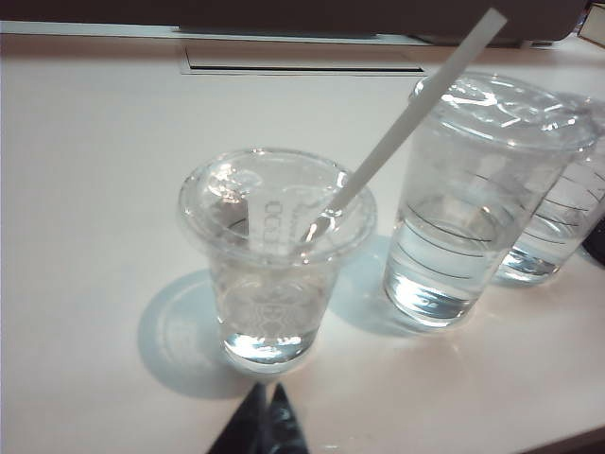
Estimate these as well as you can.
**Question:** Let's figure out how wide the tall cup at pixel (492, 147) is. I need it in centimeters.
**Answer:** 7.6 centimeters

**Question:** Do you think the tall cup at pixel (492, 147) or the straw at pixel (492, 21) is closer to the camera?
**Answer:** the straw

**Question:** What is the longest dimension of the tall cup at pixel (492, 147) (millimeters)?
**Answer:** 157 millimeters

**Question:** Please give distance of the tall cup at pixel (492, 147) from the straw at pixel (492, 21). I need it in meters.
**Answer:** 0.062 meters

